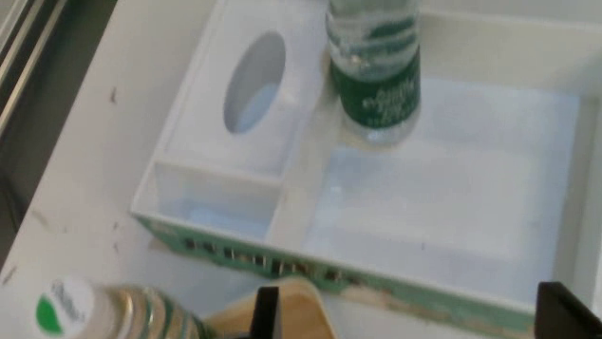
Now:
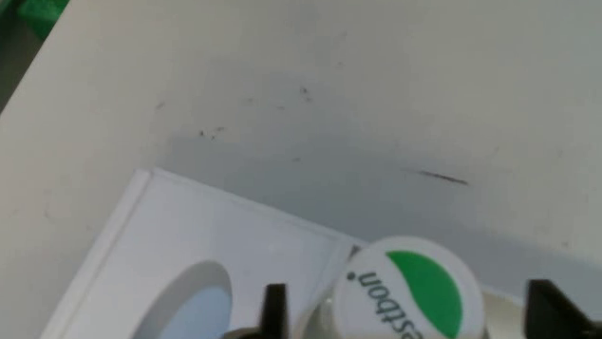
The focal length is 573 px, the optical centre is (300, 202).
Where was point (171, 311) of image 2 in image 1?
[249, 76]
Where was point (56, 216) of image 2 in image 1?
[162, 67]
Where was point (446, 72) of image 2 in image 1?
out of view
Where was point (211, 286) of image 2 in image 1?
[270, 59]
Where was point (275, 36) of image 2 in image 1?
out of view
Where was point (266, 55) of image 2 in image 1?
out of view
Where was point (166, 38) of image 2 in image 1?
out of view
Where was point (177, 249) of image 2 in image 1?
[249, 32]
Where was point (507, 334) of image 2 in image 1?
[451, 68]
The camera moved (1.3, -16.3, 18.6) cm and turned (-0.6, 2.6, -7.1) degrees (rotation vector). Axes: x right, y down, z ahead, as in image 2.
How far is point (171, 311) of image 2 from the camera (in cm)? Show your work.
In image 1: (249, 76)
Lens distortion: small
Corrected for the turn = (249, 76) rotated by (0.6, -2.6, 7.1) degrees = (239, 62)
Shift in y = 62 - 311 = -249 px
Pixels from centre = 62 - 202 = -140 px
Depth = (focal length * move down - pixels from centre * move ahead) / shift = (573 * (-16.3) - (-140) * 18.6) / (-249) = (-9339.9 - (-2604)) / (-249) = -6735.9 / (-249) = 27.1 cm
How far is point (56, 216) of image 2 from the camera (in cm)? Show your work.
In image 1: (162, 67)
Lens distortion: small
Corrected for the turn = (162, 67) rotated by (0.6, -2.6, 7.1) degrees = (152, 41)
Shift in y = 41 - 216 = -175 px
Pixels from centre = 41 - 202 = -161 px
Depth = (focal length * move down - pixels from centre * move ahead) / shift = (573 * (-16.3) - (-161) * 18.6) / (-175) = (-9339.9 - (-2994.6)) / (-175) = -6345.3 / (-175) = 36.3 cm
